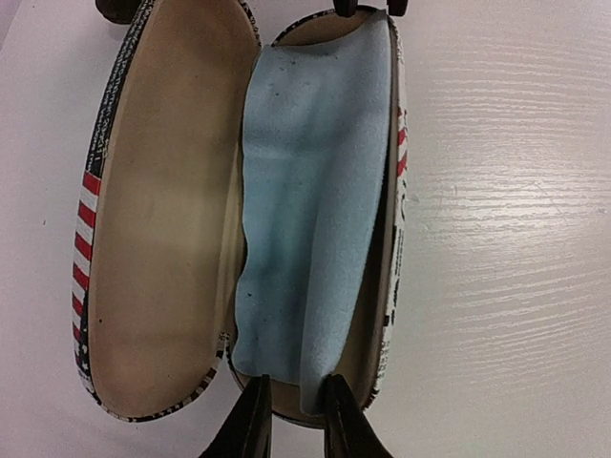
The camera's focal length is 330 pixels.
How far does pixel (x=545, y=142) lie from the point of view of this shot?
=> 10.8 cm.
Quick one: depth of pixel (x=432, y=406)?
=> I'd estimate 11.0 cm.
Is pixel (x=79, y=188) in front of pixel (x=380, y=192), as seen from the camera? (yes/no)
=> no
Work out which of pixel (x=263, y=304) and pixel (x=65, y=443) is closer to the camera.
=> That would be pixel (x=263, y=304).
